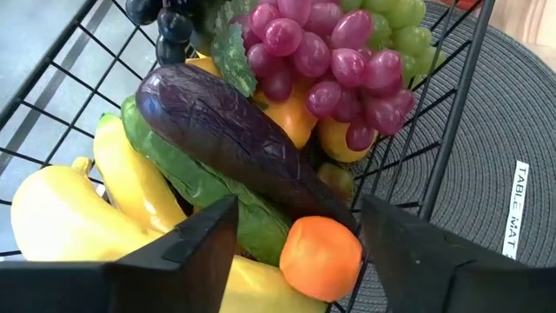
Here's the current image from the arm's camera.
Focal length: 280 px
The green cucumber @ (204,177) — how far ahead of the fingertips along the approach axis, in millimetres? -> around 48 mm
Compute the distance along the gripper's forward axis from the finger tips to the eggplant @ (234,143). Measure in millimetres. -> around 33 mm
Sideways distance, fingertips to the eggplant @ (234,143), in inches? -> left: 1.2 in
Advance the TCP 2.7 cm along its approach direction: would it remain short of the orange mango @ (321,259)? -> no
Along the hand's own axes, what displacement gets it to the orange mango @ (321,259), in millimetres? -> right: 10 mm, down: 35 mm, forward: 12 mm
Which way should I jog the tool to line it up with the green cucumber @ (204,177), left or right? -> left
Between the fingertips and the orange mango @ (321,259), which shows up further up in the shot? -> the fingertips
